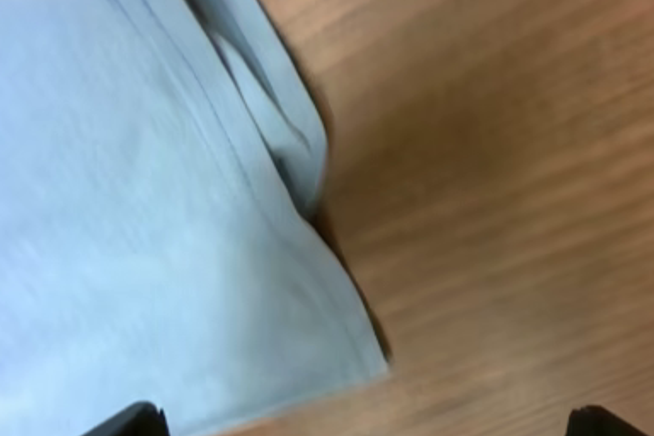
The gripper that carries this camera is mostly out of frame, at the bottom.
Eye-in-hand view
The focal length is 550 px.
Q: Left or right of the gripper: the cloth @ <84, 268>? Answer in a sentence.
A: To grasp the cloth @ <84, 268>, the jaws have to slide left.
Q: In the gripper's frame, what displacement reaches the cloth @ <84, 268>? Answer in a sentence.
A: The gripper should go 10.0 cm left, 2.2 cm down and 10.0 cm forward.
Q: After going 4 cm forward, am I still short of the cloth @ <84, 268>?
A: Yes.
